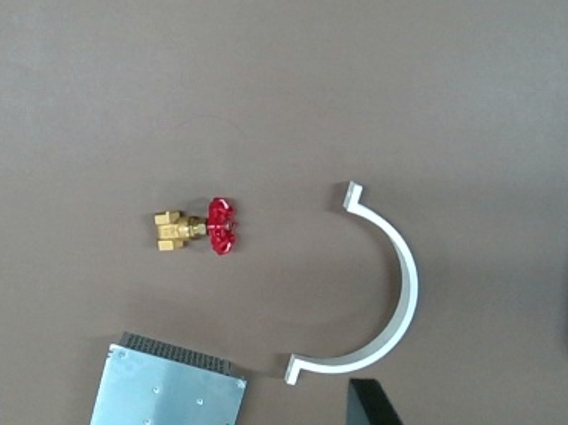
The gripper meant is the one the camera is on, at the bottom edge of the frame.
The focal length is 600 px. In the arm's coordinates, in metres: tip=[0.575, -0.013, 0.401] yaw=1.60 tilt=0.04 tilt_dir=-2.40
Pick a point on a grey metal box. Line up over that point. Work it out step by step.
Grey metal box: pixel (169, 404)
Spot straight below the gripper: (209, 233)
Error right in the picture ≈ -0.040 m
Error up in the picture ≈ -0.161 m
Picture right, in the arm's axes = (cos(yaw), sin(yaw)) = (cos(1.60), sin(1.60)) = (-0.029, 1.000)
Picture up, in the arm's axes = (-sin(yaw), cos(yaw)) = (-1.000, -0.029)
Move = error right × picture right + error up × picture up = -0.040 × (-0.029, 1.000) + (-0.161) × (-1.000, -0.029) = (0.162, -0.035) m
Target = tip + move = (0.575, -0.013) + (0.162, -0.035) = (0.737, -0.048) m
Length of the move = √(0.162² + (-0.035)²) = 0.166 m
Lined up already (within 0.02 m)? 0.166 ≥ 0.02, so no
